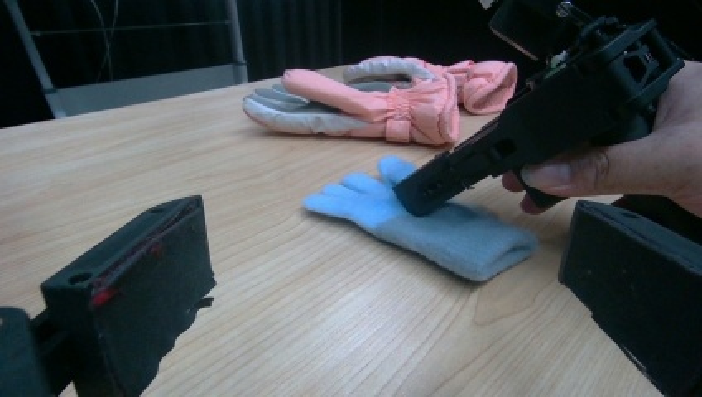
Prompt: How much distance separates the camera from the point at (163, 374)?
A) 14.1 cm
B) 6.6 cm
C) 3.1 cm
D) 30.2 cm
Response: A

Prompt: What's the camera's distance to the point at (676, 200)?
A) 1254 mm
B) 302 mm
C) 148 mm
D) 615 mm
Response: C

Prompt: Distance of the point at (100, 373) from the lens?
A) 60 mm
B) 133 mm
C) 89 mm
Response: A

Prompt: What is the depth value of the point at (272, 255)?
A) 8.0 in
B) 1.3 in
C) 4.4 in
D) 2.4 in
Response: A

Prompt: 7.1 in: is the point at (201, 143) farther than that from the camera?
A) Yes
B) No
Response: A

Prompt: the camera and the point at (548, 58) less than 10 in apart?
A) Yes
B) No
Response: A

